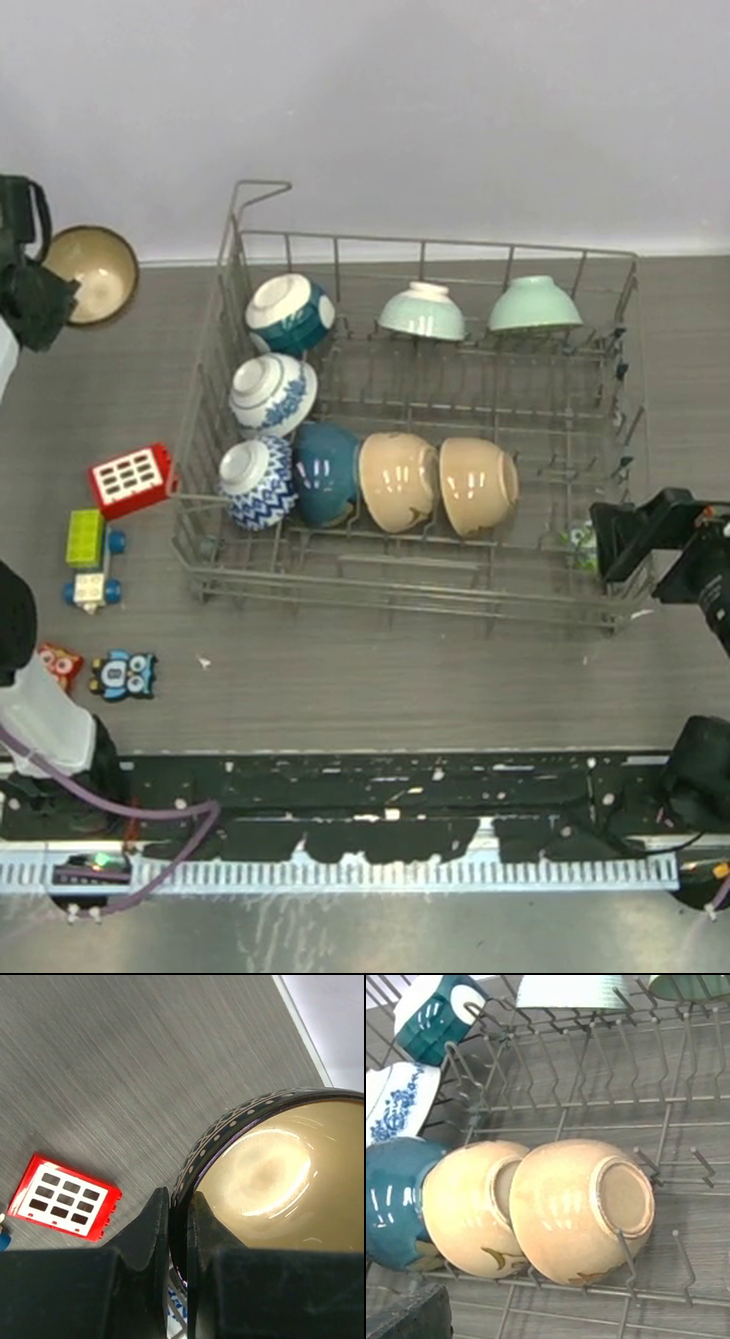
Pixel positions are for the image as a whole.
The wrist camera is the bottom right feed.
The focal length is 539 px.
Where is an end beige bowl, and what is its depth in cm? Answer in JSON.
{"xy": [582, 1209], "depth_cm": 36.5}
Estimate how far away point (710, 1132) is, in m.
0.503
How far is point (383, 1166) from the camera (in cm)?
44.1
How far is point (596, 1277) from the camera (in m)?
0.396
